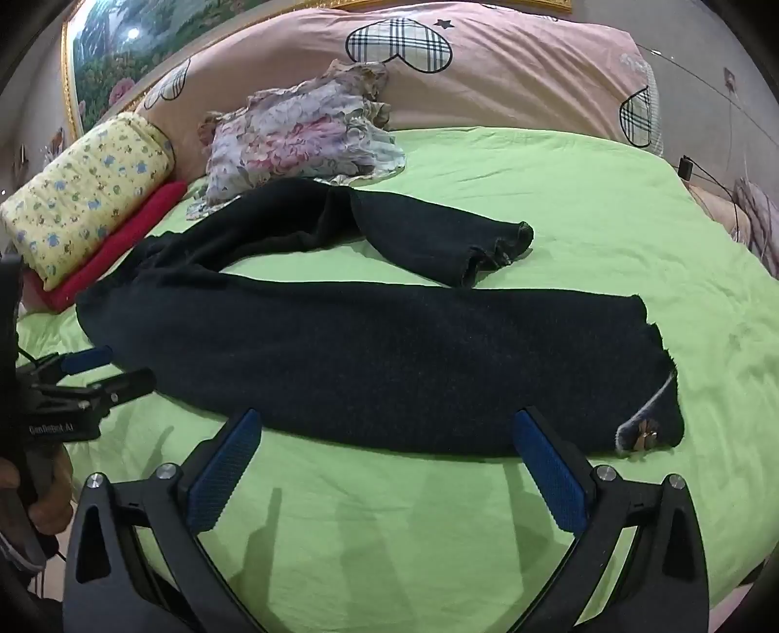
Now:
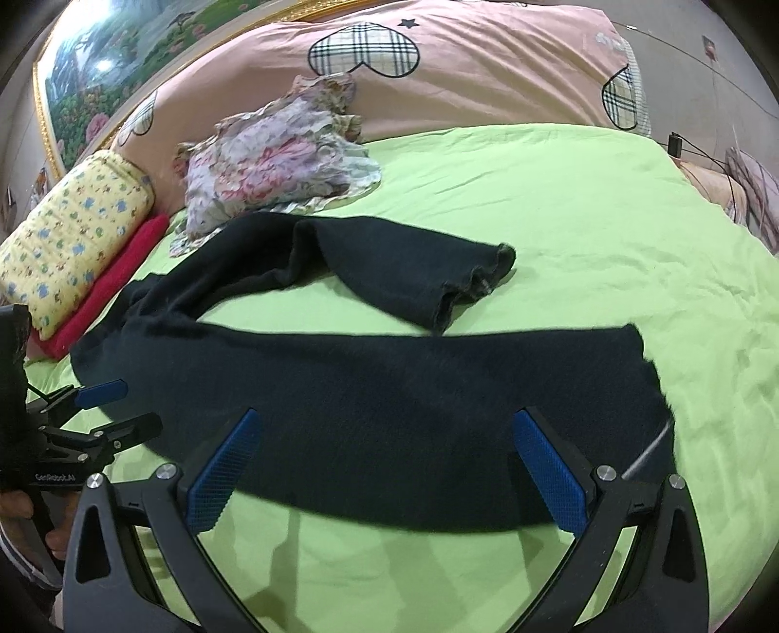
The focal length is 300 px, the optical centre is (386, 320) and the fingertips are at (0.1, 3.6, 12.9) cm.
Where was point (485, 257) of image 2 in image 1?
[506, 233]
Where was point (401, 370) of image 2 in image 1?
[434, 313]
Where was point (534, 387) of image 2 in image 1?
[550, 338]
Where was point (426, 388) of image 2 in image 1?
[457, 329]
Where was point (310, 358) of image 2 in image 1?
[340, 303]
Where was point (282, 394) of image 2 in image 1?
[307, 336]
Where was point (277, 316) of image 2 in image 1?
[302, 270]
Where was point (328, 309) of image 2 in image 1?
[356, 267]
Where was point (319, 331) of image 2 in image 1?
[349, 279]
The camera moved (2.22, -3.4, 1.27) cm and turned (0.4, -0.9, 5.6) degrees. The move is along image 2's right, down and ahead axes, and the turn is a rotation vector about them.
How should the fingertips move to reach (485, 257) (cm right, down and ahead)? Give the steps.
Same point in image 1: (506, 233)
Lens distortion: too large to triangulate
Estimated depth ~ 21.8 cm
Right of the camera ~ 7.6 cm
Down from the camera ~ -4.8 cm
Offset = (right, down, depth) - fingertips = (7.6, -4.8, 21.8) - (0.1, 3.6, 12.9) = (7.5, -8.4, 8.9) cm
Between the fingers? no
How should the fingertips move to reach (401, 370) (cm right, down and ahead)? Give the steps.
Same point in image 1: (434, 313)
Lens distortion: small
Corrected for the turn = (434, 313) rotated by (-0.4, 0.9, -5.6) degrees = (438, 310)
Disparity in y = 310 - 370 = -60 px
Pixels from centre = 310 - 320 = -10 px
Depth = (focal length * move down - pixels from centre * move ahead) / disparity = (300 * (-3.4) - (-10) * 1.27) / (-60) = (-1020 - (-12.7)) / (-60) = -1007.3 / (-60) = 16.8 cm
Right of the camera = (x - centre x) * depth / focal length = (401 - 386) * 16.8 / 300 = 0.8 cm
Down from the camera = (y - centre y) * depth / focal length = (370 - 320) * 16.8 / 300 = 2.8 cm
Offset = (right, down, depth) - fingertips = (0.8, 2.8, 16.8) - (0.1, 3.6, 12.9) = (0.7, -0.8, 3.9) cm
Between the fingers? no
